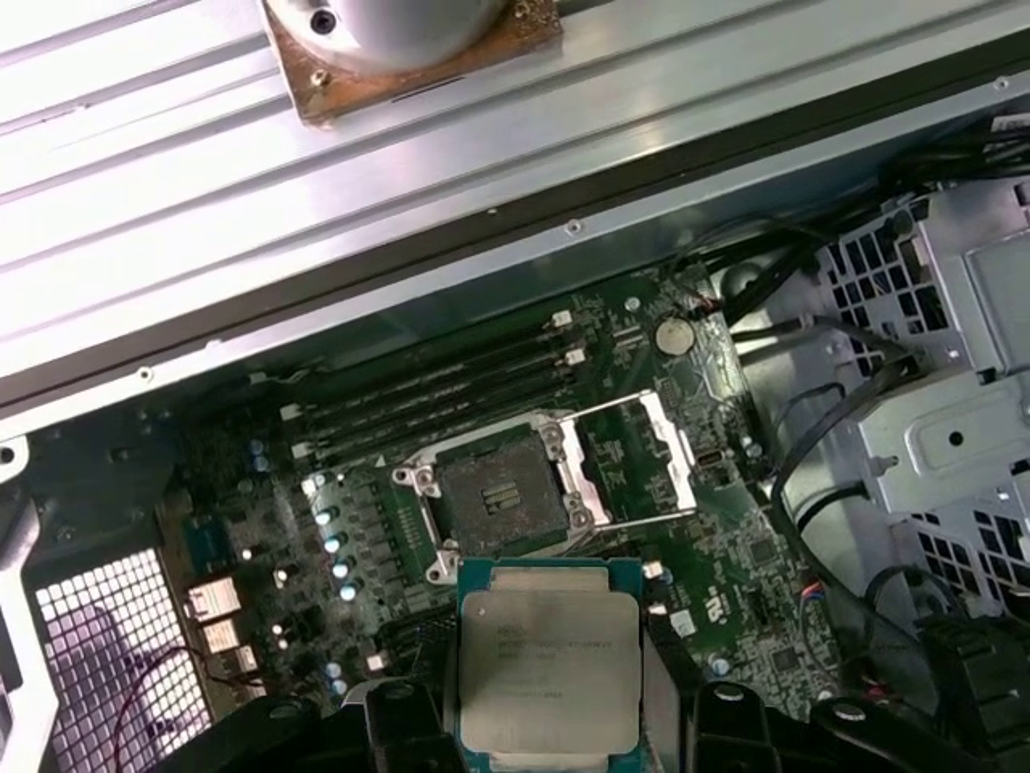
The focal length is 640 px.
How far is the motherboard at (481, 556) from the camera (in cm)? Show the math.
Real span ≈ 29.4 cm
Opposite edges: (198, 631), (757, 484)
Span in pixels = √((757 − 198)² + (631 − 484)²) = 578 px
Depth = focal length × real span / span in pixels = 640 × 29.4 / 578 = 32.6 cm
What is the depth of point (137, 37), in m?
0.370
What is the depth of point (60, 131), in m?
0.368
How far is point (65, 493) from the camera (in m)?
0.223
